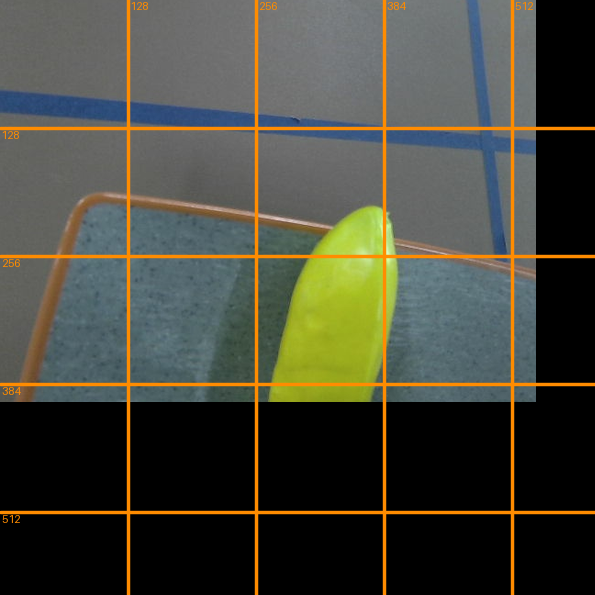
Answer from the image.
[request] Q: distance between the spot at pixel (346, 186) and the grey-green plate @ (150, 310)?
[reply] 13.3 cm
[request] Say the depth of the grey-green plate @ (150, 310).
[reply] 14.1 cm
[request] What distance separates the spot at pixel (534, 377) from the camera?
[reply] 18.5 cm
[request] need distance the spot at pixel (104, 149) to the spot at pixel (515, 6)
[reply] 30.0 cm
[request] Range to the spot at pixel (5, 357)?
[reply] 17.2 cm
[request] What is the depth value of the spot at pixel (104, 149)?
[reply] 19.7 cm
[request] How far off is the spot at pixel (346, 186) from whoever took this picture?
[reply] 23.6 cm
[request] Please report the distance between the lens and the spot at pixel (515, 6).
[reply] 30.5 cm
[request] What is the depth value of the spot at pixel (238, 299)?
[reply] 15.4 cm
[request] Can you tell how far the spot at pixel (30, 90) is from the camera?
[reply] 19.1 cm
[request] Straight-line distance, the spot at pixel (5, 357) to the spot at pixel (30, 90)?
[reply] 11.3 cm
